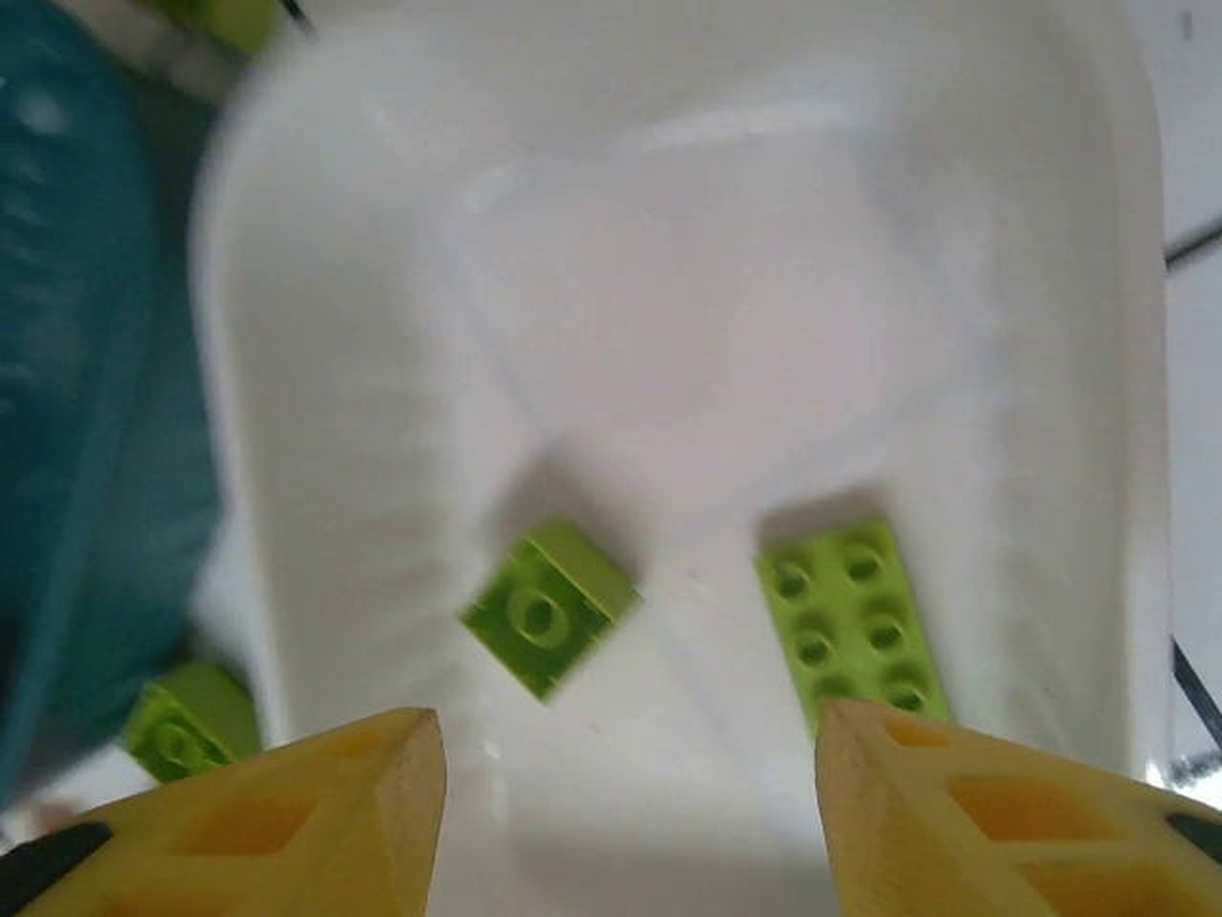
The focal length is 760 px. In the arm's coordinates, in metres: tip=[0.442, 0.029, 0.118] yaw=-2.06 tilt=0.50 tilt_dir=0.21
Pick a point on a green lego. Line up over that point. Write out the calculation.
Green lego: pixel (191, 723)
Spot straight below the gripper: (755, 573)
Error right in the picture ≈ -0.172 m
Error up in the picture ≈ -0.054 m
Picture right, in the arm's axes = (cos(yaw), sin(yaw)) = (cos(-2.06), sin(-2.06)) = (-0.470, -0.883)
Picture up, in the arm's axes = (-sin(yaw), cos(yaw)) = (0.883, -0.470)
Move = error right × picture right + error up × picture up = -0.172 × (-0.470, -0.883) + (-0.054) × (0.883, -0.470) = (0.033, 0.177) m
Target = tip + move = (0.442, 0.029) + (0.033, 0.177) = (0.475, 0.206) m
Length of the move = √(0.033² + 0.177²) = 0.180 m
Already lined up (within 0.02 m)? 0.180 ≥ 0.02, so no
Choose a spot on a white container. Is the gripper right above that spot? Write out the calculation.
White container: pixel (382, 289)
Spot straight below the gripper: (755, 573)
Error right in the picture ≈ -0.101 m
Error up in the picture ≈ 0.074 m
Picture right, in the arm's axes = (cos(yaw), sin(yaw)) = (cos(-2.06), sin(-2.06)) = (-0.470, -0.883)
Picture up, in the arm's axes = (-sin(yaw), cos(yaw)) = (0.883, -0.470)
Move = error right × picture right + error up × picture up = -0.101 × (-0.470, -0.883) + 0.074 × (0.883, -0.470) = (0.113, 0.054) m
Target = tip + move = (0.442, 0.029) + (0.113, 0.054) = (0.555, 0.083) m
Length of the move = √(0.113² + 0.054²) = 0.125 m
Lined up (within 0.02 m)? 0.125 ≥ 0.02, so no
